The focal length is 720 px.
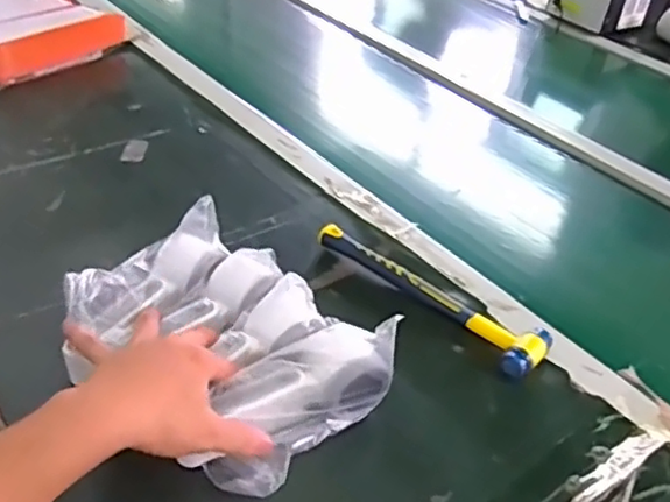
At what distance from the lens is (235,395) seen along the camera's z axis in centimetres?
52.4

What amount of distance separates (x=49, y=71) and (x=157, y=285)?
54.2 centimetres

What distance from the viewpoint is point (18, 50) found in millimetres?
971

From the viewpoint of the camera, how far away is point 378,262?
2.301 feet

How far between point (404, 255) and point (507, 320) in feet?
0.411

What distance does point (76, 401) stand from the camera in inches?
17.56

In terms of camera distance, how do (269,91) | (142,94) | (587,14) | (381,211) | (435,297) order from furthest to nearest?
(269,91), (587,14), (142,94), (381,211), (435,297)

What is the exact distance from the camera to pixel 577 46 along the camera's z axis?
4.330 ft

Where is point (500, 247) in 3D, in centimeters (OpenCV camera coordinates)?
(18.2, -0.4, 79.7)

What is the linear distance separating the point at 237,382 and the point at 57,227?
31.8 cm

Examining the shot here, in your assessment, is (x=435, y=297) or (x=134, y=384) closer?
(x=134, y=384)

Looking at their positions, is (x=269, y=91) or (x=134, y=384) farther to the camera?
(x=269, y=91)

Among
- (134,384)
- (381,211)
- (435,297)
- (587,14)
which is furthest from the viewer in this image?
(587,14)

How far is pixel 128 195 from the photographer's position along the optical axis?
0.787m

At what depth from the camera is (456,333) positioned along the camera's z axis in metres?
0.642

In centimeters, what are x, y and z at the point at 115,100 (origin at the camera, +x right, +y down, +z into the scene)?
(-29.1, -19.9, 95.6)

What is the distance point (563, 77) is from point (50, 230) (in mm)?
994

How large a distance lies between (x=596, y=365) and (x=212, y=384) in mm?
337

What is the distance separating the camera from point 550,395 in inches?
23.68

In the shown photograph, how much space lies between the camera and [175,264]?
61.7 centimetres

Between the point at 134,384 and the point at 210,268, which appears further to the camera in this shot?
the point at 210,268

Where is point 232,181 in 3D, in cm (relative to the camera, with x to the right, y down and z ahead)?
(-11.7, -8.0, 82.3)

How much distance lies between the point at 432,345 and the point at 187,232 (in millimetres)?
235
